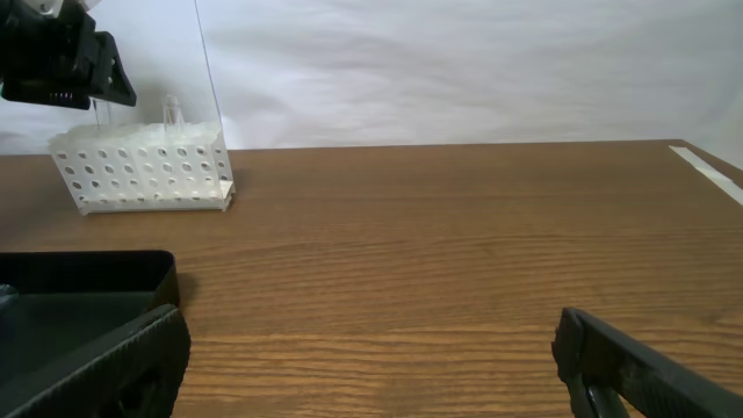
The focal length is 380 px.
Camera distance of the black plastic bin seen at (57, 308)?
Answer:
The camera is 33.4 centimetres from the black plastic bin seen at (57, 308).
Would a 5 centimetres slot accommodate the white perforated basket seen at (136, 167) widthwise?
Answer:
nope
